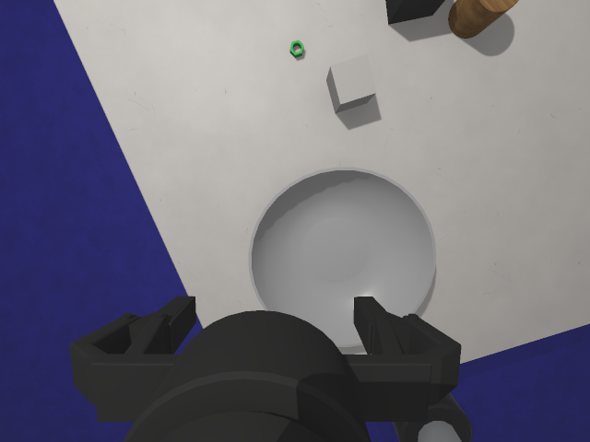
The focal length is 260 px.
> What is the depth value of the cylinder near 476,16? In meters, please. A rough figure will do. Use a full sentence.
The cylinder near 476,16 is at a depth of 0.24 m.
> What's the depth of the bowl near 341,250 in this frame? In meters, please. A rough figure will do. Use a full sentence.
Seen from the camera, the bowl near 341,250 lies at a depth of 0.30 m.
> Give me the range from the camera to the nut near 297,44. In meters, please. A rough figure will do. Use a full sentence.
In camera coordinates, the nut near 297,44 has a depth of 0.27 m.
> I'd like the distance from the camera to the block near 350,83. In meters, please. A rough figure will do. Use a full sentence.
Seen from the camera, the block near 350,83 lies at a depth of 0.25 m.
